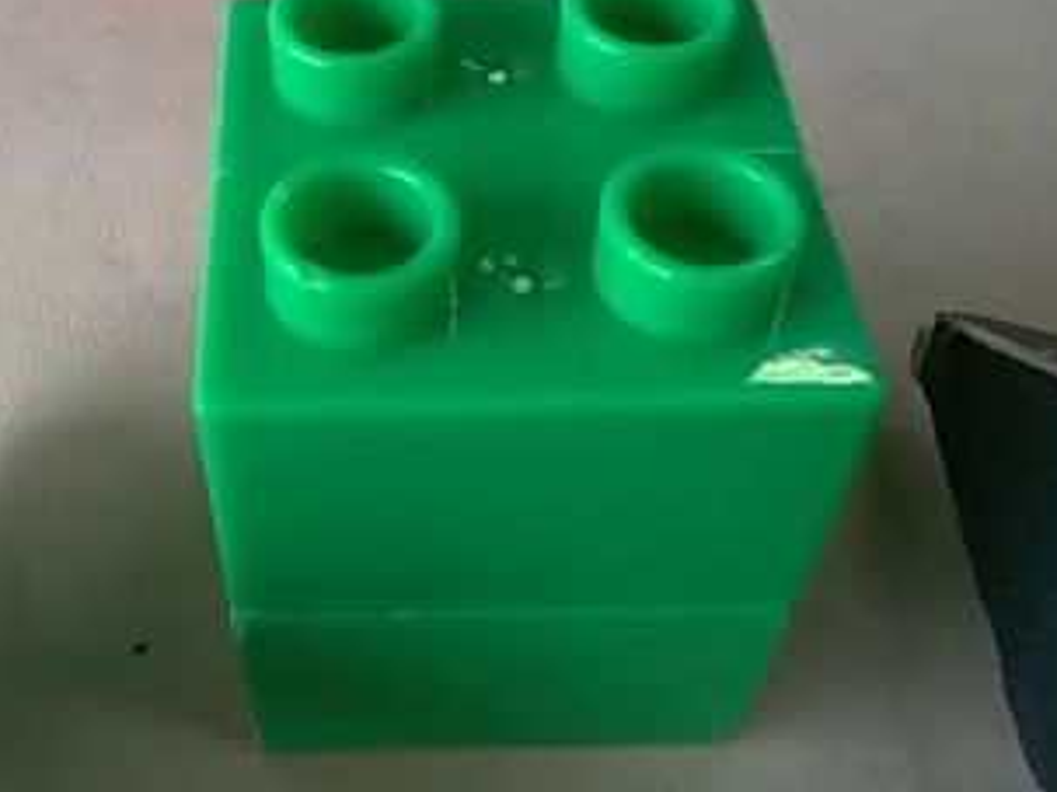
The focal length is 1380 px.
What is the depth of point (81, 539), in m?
0.101
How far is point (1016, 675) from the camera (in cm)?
8.6
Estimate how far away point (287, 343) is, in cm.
6.8
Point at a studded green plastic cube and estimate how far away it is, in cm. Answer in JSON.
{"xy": [542, 392], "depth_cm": 6.5}
